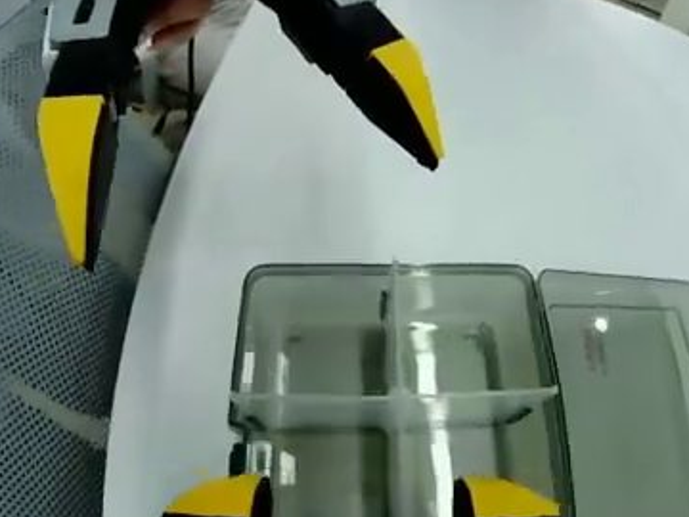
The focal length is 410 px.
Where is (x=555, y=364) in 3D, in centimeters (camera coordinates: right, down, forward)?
(8.0, 3.9, 13.4)

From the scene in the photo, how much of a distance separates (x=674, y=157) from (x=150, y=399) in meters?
0.44

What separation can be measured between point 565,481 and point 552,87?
0.33 m

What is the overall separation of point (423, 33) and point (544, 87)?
0.436 feet

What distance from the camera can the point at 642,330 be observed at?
6.13 inches

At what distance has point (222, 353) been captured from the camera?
185mm

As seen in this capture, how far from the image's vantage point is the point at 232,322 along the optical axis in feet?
0.64

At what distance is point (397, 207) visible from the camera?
0.758ft

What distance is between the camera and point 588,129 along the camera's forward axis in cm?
28.0

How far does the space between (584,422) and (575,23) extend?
21.00 inches

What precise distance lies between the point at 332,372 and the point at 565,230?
163mm

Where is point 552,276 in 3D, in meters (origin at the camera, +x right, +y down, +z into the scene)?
(0.089, 0.006, 0.158)

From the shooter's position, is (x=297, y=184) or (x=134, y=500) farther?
(x=297, y=184)

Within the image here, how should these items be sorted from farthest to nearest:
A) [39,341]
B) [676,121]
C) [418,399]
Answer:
[676,121], [39,341], [418,399]

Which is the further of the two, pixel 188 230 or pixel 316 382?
pixel 188 230

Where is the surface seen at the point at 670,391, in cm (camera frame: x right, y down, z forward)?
(15.5, 5.9, 13.9)

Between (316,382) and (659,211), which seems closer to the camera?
(316,382)

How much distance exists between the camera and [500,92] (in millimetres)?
302

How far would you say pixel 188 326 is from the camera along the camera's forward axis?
19.3 cm

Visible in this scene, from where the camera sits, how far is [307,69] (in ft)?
1.06

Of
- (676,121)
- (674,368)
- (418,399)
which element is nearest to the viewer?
(418,399)

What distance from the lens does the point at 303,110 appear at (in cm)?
28.7

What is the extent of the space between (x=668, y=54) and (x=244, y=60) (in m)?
0.61
